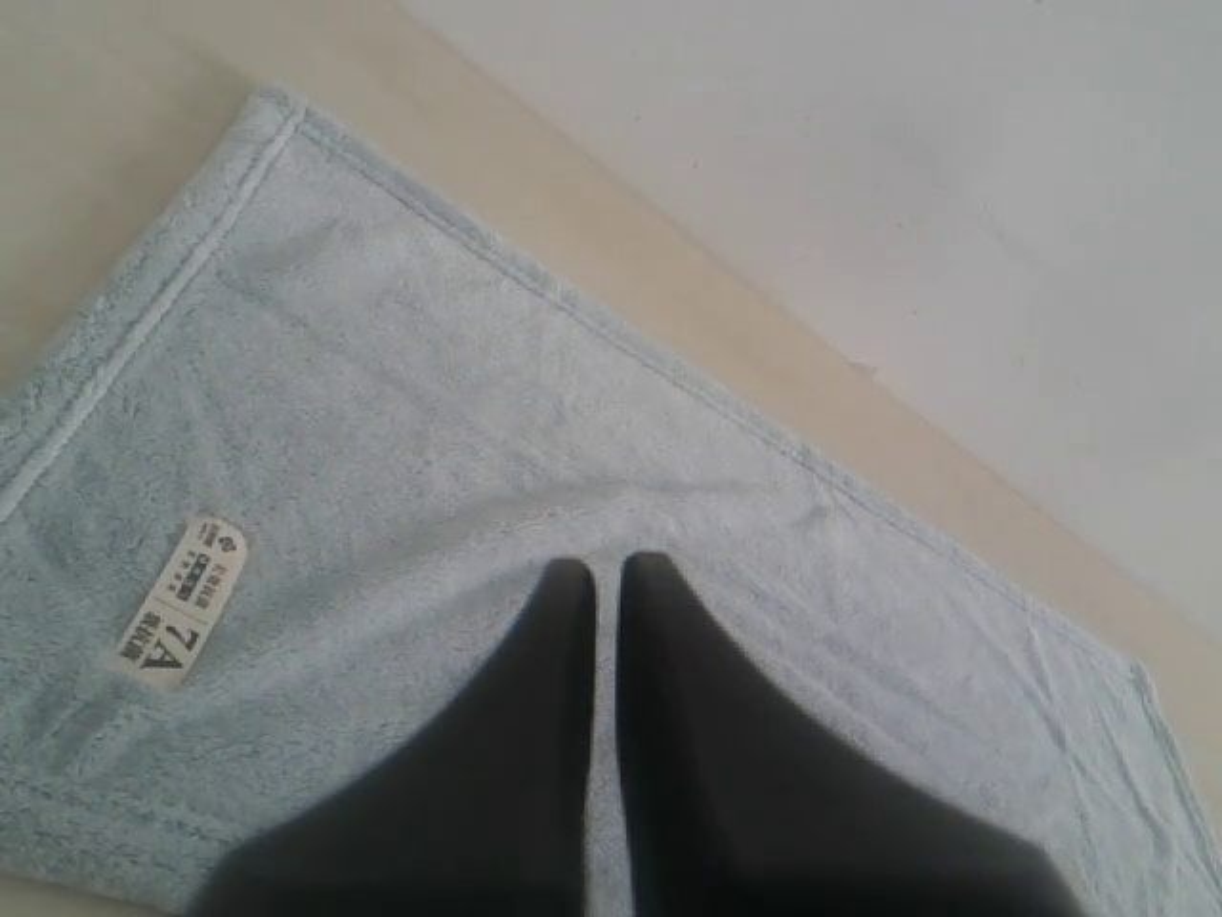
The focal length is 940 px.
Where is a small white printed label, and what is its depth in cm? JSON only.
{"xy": [163, 640], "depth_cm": 27.4}
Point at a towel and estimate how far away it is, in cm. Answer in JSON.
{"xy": [319, 363], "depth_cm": 37.8}
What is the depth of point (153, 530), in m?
0.29
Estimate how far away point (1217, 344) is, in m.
0.71
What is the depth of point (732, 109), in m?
0.64
